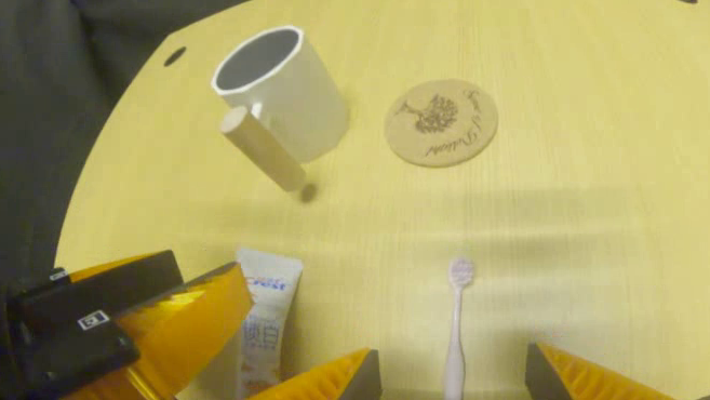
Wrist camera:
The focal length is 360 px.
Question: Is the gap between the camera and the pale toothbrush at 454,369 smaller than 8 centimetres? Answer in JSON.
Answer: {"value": false}

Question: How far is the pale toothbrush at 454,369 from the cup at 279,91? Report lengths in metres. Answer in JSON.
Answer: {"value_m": 0.226}

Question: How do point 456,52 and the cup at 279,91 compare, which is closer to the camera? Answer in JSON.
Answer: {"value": "cup at 279,91"}

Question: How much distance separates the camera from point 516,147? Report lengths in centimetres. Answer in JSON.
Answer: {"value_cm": 23.2}

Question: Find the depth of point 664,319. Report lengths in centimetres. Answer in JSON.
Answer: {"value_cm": 13.9}

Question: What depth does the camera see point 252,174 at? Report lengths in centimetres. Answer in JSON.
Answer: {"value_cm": 31.6}

